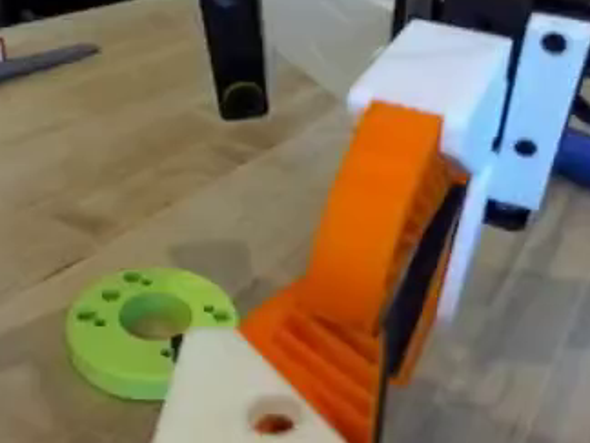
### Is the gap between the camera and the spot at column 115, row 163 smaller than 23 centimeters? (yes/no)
No.

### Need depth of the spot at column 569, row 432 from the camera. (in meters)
0.360

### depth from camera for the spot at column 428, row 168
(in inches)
6.1

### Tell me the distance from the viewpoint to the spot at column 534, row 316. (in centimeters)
44.2

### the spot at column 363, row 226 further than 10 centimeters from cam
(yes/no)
Yes.

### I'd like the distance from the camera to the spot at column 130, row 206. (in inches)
18.7

